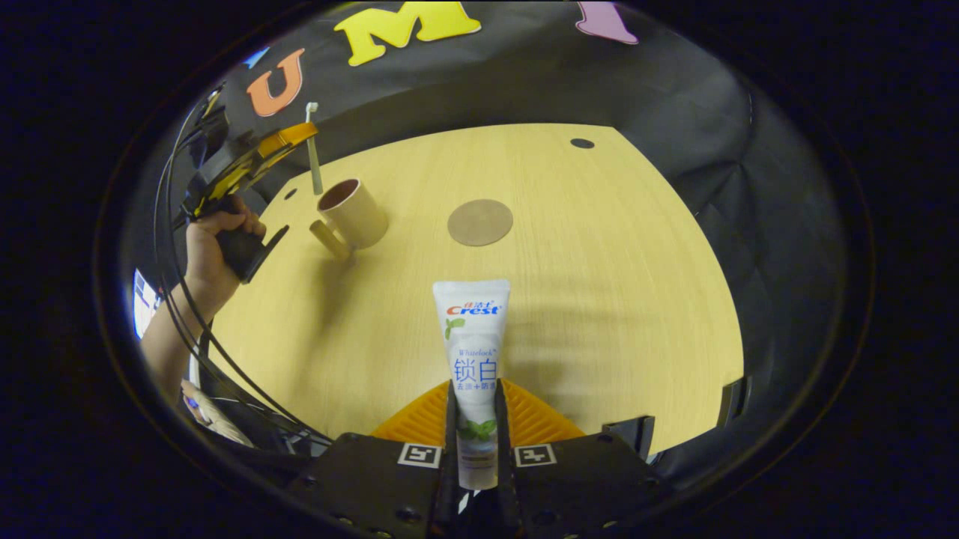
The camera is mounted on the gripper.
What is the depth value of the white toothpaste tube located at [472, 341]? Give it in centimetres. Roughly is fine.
14 centimetres
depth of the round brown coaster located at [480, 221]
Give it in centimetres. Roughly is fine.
34 centimetres
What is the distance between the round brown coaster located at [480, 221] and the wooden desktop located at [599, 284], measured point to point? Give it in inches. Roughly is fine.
7 inches
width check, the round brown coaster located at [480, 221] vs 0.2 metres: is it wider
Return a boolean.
false
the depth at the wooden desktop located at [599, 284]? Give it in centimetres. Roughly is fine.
26 centimetres
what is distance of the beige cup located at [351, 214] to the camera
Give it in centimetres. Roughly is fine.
30 centimetres
